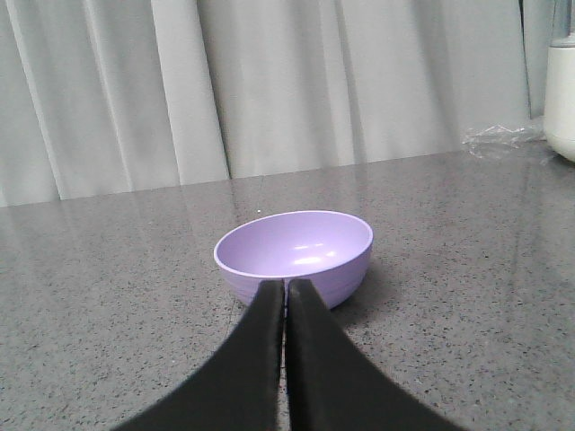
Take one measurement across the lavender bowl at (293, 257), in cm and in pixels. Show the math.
Actual span ≈ 12.5 cm
Endpoints: (214, 254), (368, 260)
Span in pixels = √((368 − 214)² + (260 − 254)²) = 154 px
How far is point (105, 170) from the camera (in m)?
0.842
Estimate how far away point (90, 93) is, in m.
0.805
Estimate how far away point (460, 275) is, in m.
0.397
